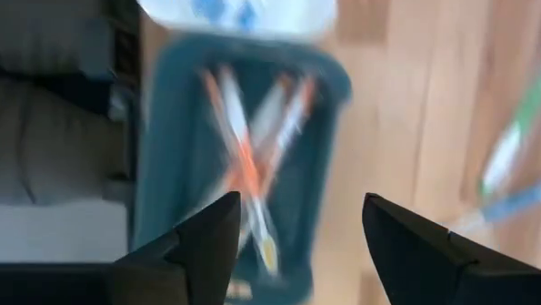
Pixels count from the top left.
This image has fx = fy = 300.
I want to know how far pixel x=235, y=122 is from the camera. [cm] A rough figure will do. around 27 cm
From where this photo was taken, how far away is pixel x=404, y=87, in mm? around 275 mm
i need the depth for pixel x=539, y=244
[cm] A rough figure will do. around 29 cm
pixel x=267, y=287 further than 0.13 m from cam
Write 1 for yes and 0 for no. 1
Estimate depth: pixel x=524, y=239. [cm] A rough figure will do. around 29 cm
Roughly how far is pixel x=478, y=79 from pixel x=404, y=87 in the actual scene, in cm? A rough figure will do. around 7 cm
